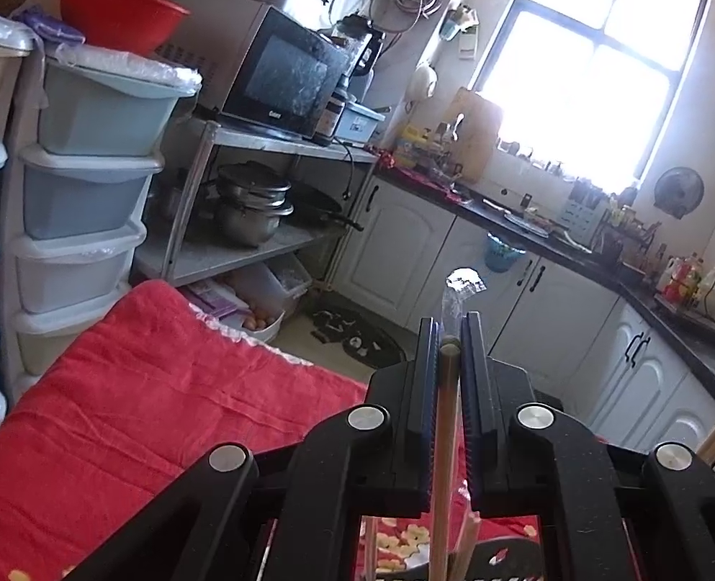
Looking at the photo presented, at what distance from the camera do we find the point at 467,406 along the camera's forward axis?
3.33 inches

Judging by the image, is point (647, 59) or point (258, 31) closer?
point (258, 31)

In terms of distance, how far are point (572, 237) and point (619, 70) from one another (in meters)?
1.052

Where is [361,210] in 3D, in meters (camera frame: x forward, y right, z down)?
(2.002, 0.017, -0.361)

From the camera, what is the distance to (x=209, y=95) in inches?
33.64

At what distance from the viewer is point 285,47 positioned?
35.72 inches

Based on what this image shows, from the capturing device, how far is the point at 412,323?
207.3 cm

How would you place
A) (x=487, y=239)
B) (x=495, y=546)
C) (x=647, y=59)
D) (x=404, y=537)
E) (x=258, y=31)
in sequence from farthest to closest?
(x=647, y=59) → (x=487, y=239) → (x=258, y=31) → (x=404, y=537) → (x=495, y=546)

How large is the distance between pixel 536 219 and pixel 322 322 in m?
1.179

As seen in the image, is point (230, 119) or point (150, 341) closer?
point (150, 341)

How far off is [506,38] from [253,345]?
2.397 m

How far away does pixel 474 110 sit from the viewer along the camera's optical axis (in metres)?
2.207

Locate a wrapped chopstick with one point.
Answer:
(441, 497)

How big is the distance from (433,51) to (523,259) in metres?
1.222

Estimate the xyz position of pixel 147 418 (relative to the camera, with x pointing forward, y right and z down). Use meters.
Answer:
(0.406, -0.218, 0.134)

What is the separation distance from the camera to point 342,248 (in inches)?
81.80

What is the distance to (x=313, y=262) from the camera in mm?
2059

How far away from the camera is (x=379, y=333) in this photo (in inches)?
82.58
